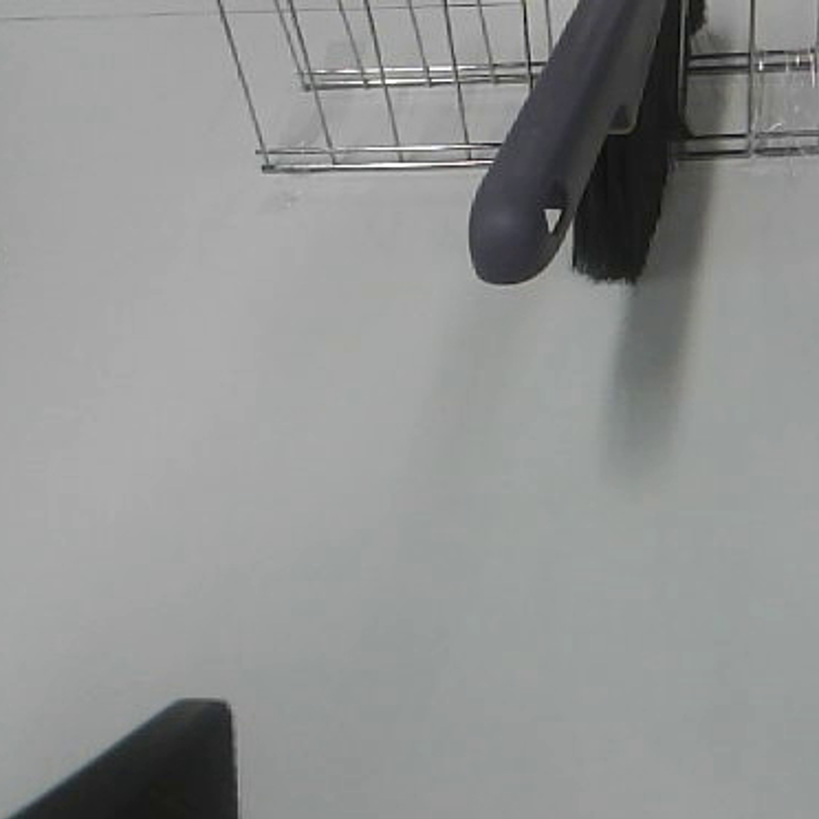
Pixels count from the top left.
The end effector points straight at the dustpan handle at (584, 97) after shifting 1.0 centimetres right and 6.3 centimetres up.
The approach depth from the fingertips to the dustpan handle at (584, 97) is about 28.4 centimetres.
